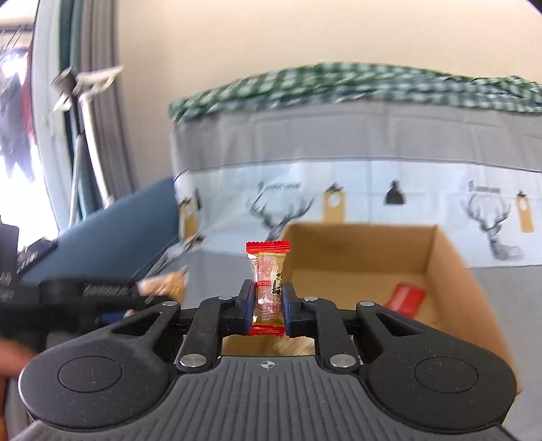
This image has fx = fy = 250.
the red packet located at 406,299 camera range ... 0.36 m
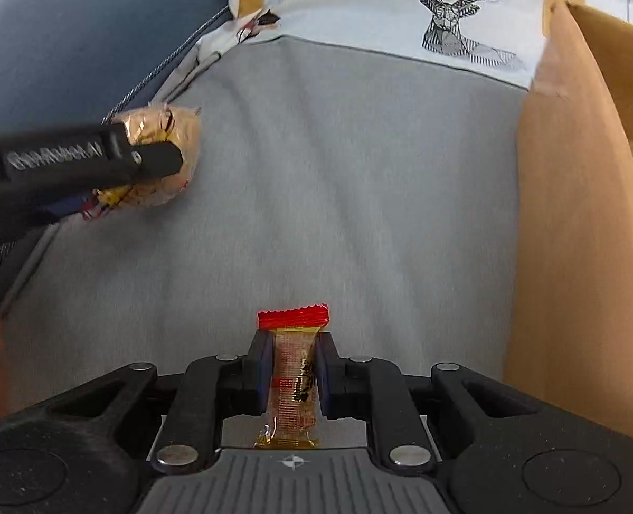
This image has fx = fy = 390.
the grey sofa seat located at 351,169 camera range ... 0.27 m
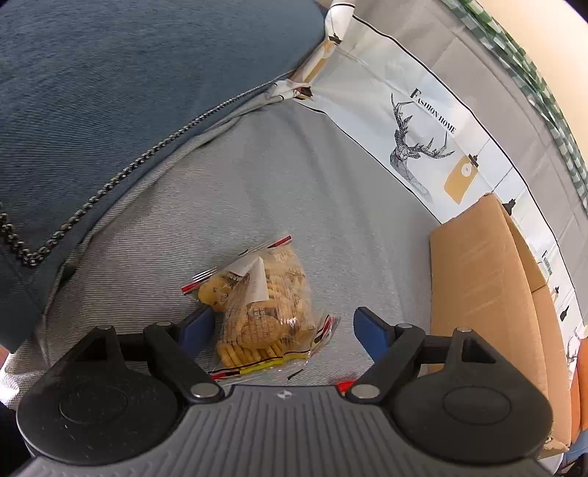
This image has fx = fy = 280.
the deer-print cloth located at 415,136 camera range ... 0.49 m
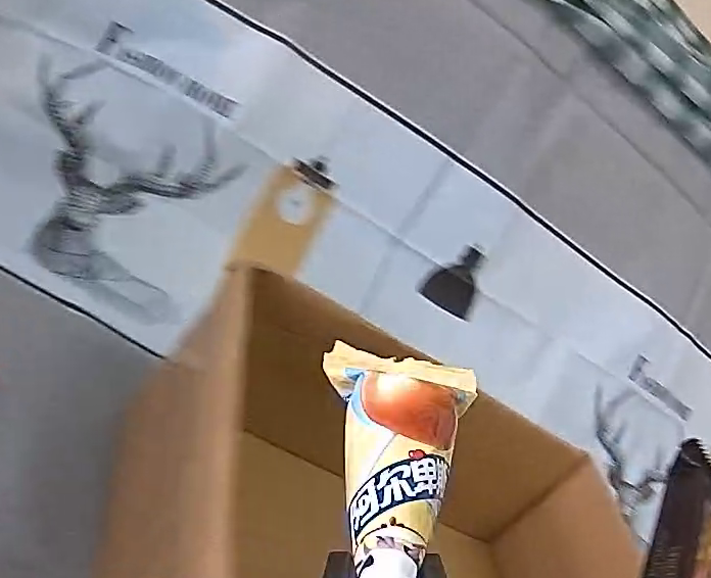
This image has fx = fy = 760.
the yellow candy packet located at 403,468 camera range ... 0.15 m
